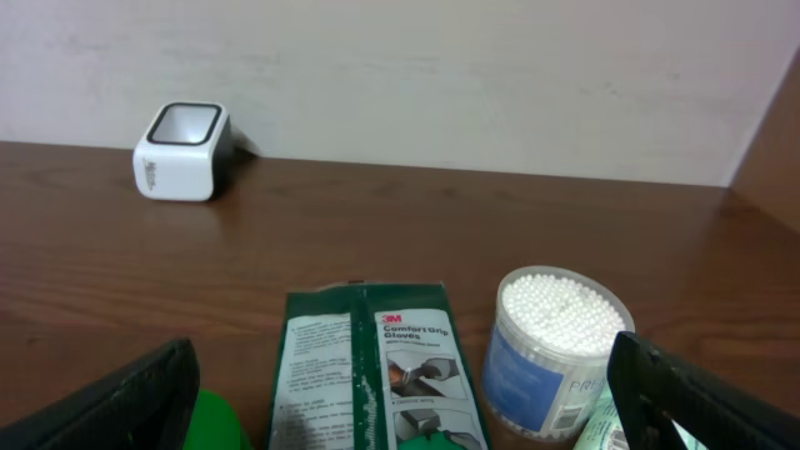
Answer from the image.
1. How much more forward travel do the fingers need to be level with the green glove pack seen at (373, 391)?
I'd say 11.9cm.
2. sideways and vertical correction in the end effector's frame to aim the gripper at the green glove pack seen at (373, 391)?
The gripper should go 1.6cm to the left and 13.5cm down.
